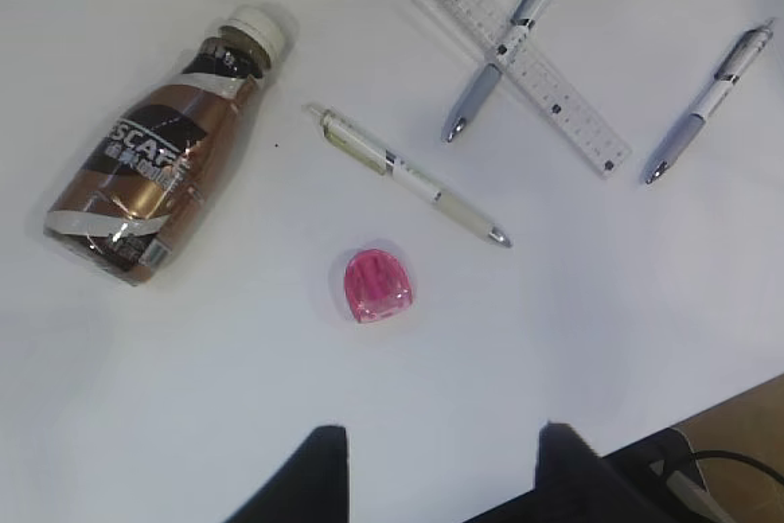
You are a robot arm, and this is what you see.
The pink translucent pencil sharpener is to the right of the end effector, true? no
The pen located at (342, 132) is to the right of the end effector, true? no
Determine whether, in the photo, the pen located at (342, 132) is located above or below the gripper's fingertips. above
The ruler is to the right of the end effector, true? yes
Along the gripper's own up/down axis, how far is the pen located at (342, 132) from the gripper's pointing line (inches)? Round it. up: 1
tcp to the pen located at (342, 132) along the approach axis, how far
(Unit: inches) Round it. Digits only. 12
